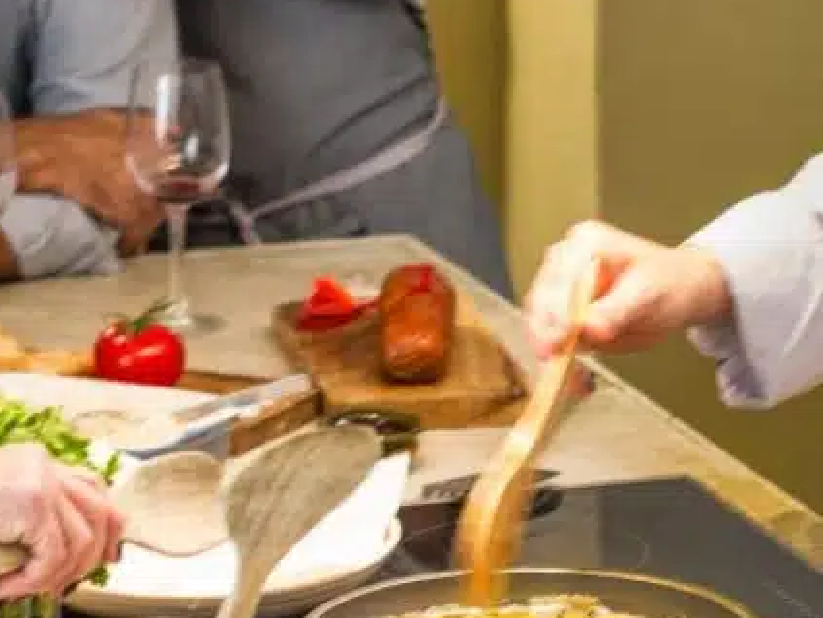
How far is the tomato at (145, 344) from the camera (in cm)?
295.6
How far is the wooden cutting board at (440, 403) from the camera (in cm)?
297.1
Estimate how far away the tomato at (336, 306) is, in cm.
313.0
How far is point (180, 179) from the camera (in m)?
3.197
